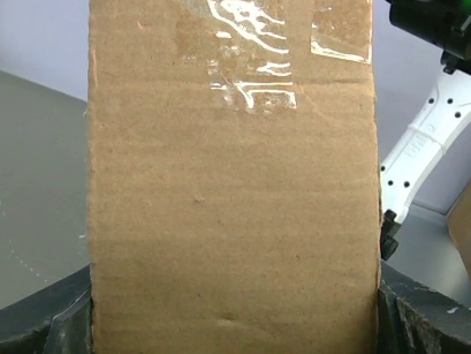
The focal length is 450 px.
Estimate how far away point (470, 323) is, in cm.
7.7
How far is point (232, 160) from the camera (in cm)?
9.6
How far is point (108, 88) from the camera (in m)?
0.094
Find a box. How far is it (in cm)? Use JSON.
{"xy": [234, 162], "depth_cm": 9.6}
